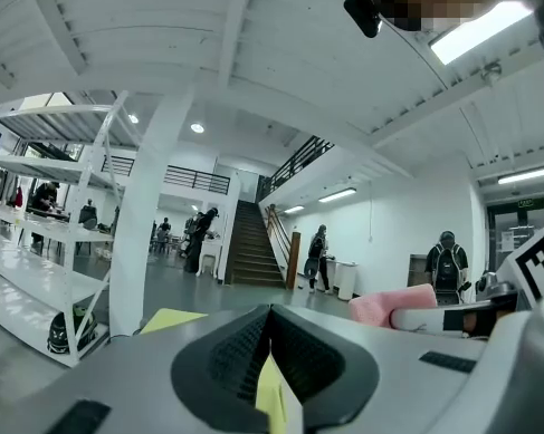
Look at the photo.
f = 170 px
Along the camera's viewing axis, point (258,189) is 6.6 meters out.
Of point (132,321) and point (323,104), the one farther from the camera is point (323,104).
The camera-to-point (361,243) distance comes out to 3.4 meters.
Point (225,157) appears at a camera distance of 6.7 meters.
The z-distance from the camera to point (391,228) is 2.8 meters.
